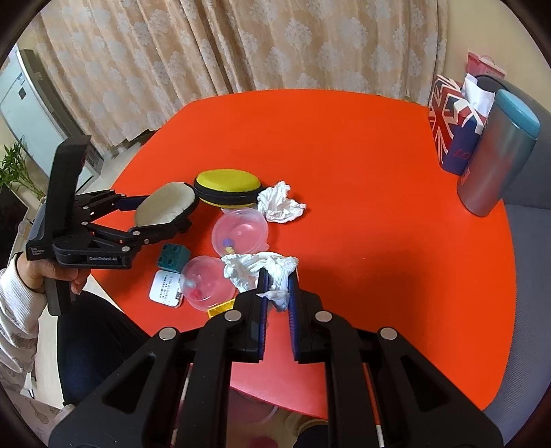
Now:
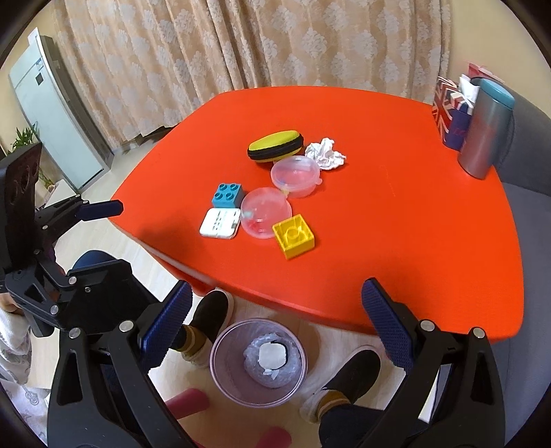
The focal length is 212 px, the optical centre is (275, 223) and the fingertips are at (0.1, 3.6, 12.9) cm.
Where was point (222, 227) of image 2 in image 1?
[168, 295]
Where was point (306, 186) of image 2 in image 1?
[250, 251]
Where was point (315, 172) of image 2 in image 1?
[262, 233]
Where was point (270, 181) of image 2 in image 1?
[211, 245]
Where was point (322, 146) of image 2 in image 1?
[273, 196]
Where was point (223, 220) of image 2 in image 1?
[168, 286]
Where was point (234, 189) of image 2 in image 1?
[176, 253]
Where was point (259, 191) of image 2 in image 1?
[201, 258]
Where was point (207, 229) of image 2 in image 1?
[155, 295]
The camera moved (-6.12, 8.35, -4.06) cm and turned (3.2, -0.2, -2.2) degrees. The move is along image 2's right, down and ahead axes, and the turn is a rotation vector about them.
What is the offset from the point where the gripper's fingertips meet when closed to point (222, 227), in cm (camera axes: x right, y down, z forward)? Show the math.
In image 1: (168, 295)
Lens distortion: too large to triangulate
Depth ≈ 24.2 cm
Right of the camera ≈ -6.2 cm
Down from the camera ≈ 0.5 cm
From the fingertips = (right, down, depth) - fingertips = (-6.2, 0.5, 24.2) - (0.1, 3.6, 12.9) = (-6.3, -3.1, 11.3) cm
Between the fingers? no
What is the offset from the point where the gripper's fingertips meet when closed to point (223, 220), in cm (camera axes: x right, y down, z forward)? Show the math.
In image 1: (168, 286)
Lens distortion: too large to triangulate
Depth ≈ 24.8 cm
Right of the camera = (x - centre x) × depth / focal length = (223 - 275) × 24.8 / 212 = -6.1 cm
Down from the camera = (y - centre y) × depth / focal length = (220 - 223) × 24.8 / 212 = -0.4 cm
From the fingertips = (right, down, depth) - fingertips = (-6.1, -0.4, 24.8) - (0.1, 3.6, 12.9) = (-6.2, -4.0, 11.9) cm
Between the fingers? no
